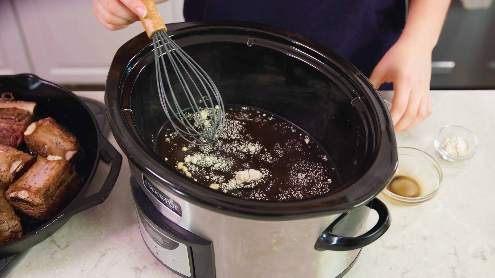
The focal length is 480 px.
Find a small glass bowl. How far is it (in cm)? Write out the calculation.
Position in the image: (417, 173)
Endpoints: (414, 205), (419, 150)
Apparent size = √((419 − 414)² + (205 − 150)²) = 55 px
True size ≈ 7.4 cm
Depth = focal length × true size / apparent size = 480 × 7.4 / 55 = 64.6 cm
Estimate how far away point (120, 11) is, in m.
0.548
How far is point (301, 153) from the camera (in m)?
0.621
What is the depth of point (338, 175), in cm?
59.4
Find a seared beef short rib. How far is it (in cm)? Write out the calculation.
Position in the image: (44, 188)
Endpoints: (14, 207), (74, 168)
Apparent size = √((74 − 14)² + (207 − 168)²) = 72 px
True size ≈ 8.7 cm
Depth = focal length × true size / apparent size = 480 × 8.7 / 72 = 58.0 cm
